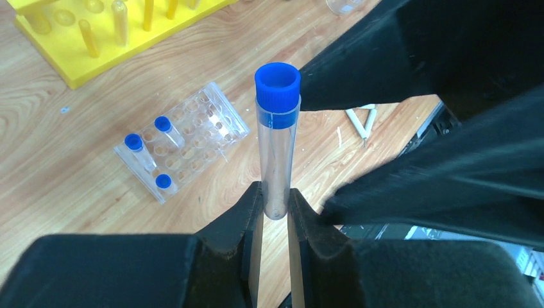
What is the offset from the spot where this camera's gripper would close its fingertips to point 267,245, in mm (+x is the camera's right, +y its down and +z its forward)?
(-13, 104, 234)

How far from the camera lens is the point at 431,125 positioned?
0.565 metres

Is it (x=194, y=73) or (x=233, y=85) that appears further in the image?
(x=233, y=85)

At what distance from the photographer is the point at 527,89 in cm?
9.4

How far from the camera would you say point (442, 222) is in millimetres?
86

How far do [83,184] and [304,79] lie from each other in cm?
29.3

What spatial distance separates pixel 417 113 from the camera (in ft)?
1.785

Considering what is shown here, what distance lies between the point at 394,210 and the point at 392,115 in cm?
47.7

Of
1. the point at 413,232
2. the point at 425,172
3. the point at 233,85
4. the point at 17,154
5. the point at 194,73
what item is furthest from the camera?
the point at 413,232

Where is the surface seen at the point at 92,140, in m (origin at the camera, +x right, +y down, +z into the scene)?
(-0.198, -0.018, 0.295)

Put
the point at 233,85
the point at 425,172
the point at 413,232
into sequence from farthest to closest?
the point at 413,232 → the point at 233,85 → the point at 425,172

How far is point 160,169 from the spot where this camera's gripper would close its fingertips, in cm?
21.8

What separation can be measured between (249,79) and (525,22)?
0.322 metres

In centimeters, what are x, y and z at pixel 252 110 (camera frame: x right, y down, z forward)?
(-3.4, -6.5, 38.3)

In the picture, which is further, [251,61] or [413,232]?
[413,232]

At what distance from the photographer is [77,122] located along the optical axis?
0.290m

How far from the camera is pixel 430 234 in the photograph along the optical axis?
1.730 ft

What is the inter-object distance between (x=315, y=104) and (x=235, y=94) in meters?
0.279

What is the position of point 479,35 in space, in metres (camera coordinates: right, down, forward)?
(0.077, -0.046, 0.104)

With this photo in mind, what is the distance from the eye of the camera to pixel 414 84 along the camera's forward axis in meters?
0.116

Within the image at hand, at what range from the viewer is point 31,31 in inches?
10.42

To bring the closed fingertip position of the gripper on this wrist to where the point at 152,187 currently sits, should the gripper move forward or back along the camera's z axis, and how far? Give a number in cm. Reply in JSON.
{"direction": "forward", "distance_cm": 16.5}

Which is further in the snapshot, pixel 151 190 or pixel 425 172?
pixel 151 190

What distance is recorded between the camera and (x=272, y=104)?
74 millimetres

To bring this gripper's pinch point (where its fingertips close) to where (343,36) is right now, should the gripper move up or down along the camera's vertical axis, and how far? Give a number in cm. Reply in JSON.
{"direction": "up", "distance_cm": 6.0}

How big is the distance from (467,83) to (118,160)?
322mm
